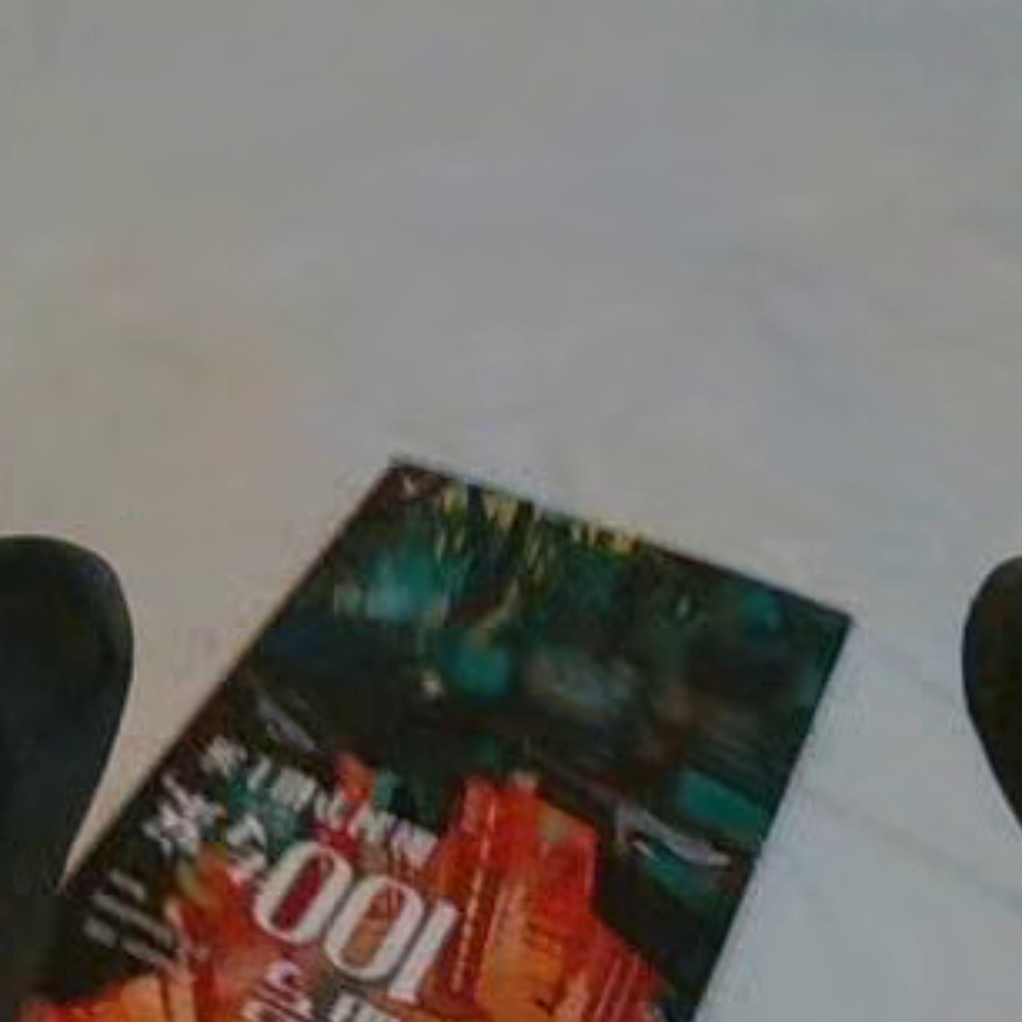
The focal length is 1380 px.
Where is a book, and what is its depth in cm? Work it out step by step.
Location: (392, 936)
Opposite edges: (155, 771), (704, 990)
Size in the image = √((704 - 155)² + (990 - 771)²) = 591 px
Physical size ≈ 14.2 cm
Depth = focal length · physical size / size in the image = 1380 · 14.2 / 591 = 33.2 cm
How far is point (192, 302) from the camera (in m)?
0.51
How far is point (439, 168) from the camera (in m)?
0.57
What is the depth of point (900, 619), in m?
0.38
